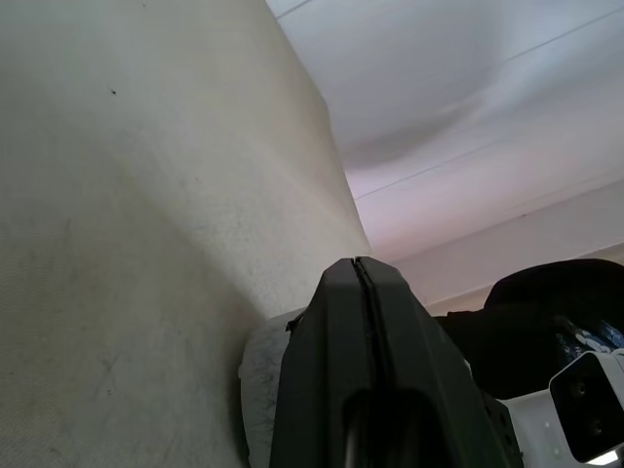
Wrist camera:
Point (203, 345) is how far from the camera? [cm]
about 14.2 cm

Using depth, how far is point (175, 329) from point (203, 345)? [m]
about 0.015 m

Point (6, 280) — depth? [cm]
about 8.7 cm

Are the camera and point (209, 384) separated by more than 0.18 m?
nope

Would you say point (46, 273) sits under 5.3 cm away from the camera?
nope

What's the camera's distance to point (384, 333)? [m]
about 0.064 m

